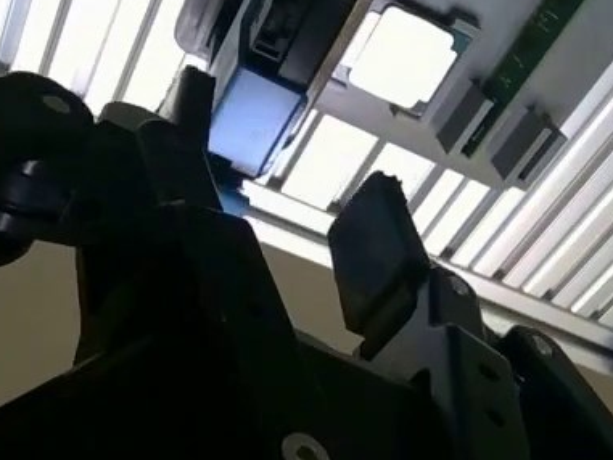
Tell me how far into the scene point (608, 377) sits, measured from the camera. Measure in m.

0.475 m

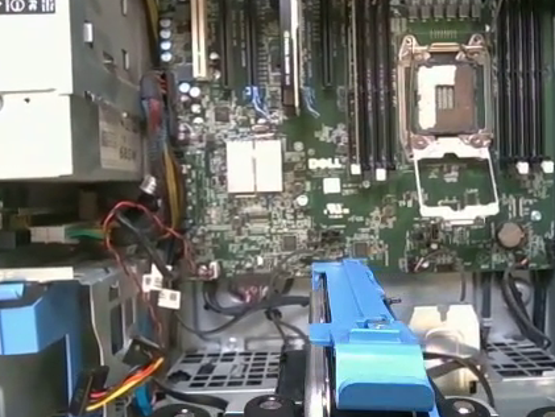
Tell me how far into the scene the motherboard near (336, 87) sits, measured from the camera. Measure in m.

0.435 m

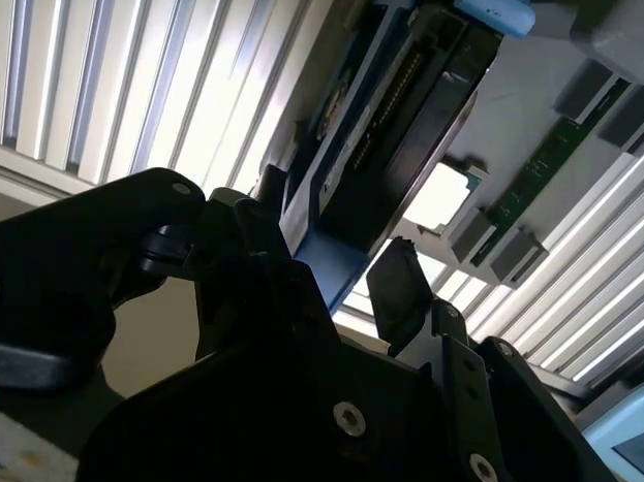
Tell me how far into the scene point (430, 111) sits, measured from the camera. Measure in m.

0.103 m

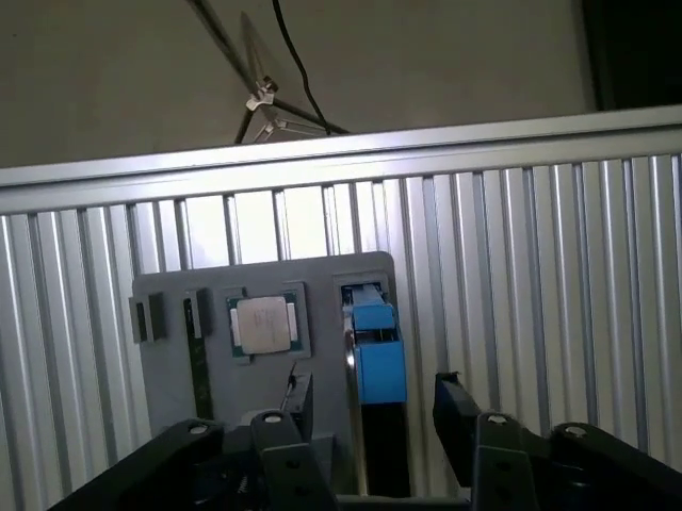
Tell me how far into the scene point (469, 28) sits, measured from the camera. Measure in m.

1.130 m

